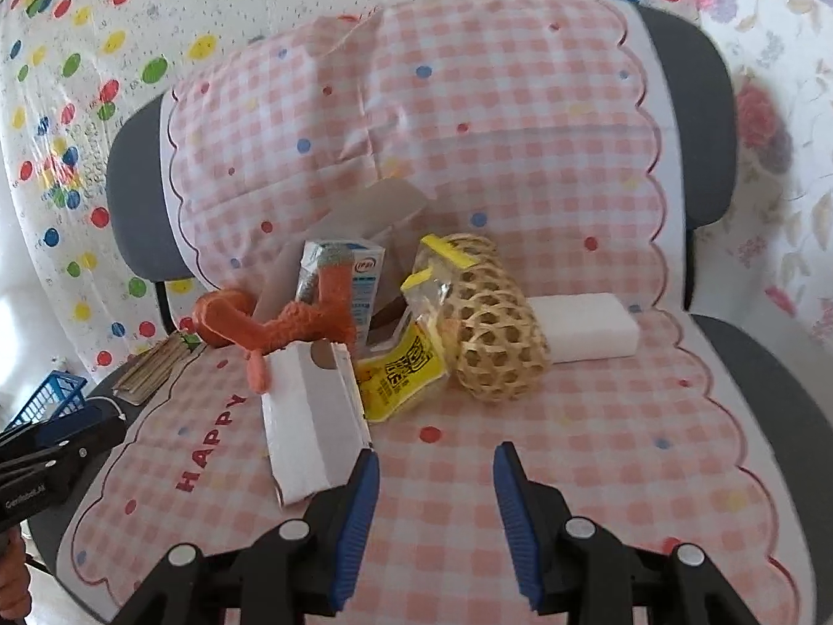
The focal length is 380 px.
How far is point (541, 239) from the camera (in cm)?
35.4
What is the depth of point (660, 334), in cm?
31.8
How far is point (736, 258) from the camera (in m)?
0.480
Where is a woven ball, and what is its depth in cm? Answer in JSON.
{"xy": [491, 333], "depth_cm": 23.6}
